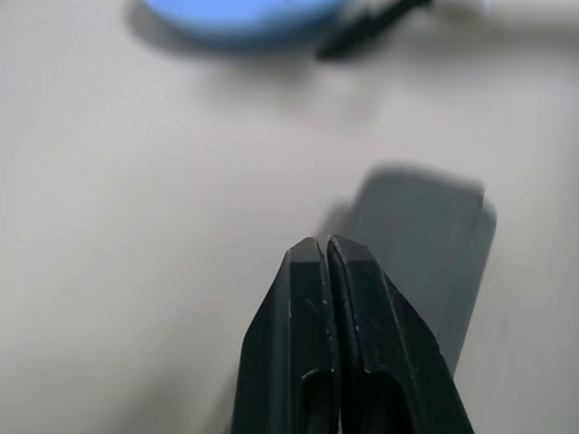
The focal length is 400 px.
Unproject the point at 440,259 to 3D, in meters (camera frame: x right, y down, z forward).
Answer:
(0.057, 0.016, 0.151)

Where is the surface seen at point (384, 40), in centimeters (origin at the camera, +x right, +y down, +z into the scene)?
(6.9, -12.9, 28.9)

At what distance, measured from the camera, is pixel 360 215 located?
0.550ft

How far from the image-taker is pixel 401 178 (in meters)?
0.174

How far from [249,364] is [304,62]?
10.29 inches

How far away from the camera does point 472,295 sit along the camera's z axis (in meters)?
0.150

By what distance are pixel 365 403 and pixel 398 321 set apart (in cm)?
1.4

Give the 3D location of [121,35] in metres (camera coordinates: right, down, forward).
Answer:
(-0.140, -0.152, 0.328)

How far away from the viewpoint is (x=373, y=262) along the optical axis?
0.077 meters

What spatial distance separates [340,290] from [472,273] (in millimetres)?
100

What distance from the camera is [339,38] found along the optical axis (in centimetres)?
28.7

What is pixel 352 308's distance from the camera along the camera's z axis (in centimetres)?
6.6

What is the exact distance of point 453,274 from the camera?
148 mm

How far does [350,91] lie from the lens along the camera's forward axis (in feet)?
0.859

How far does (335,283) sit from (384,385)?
0.072 ft

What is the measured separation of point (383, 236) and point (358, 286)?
0.303 feet

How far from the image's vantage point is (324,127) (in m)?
0.244
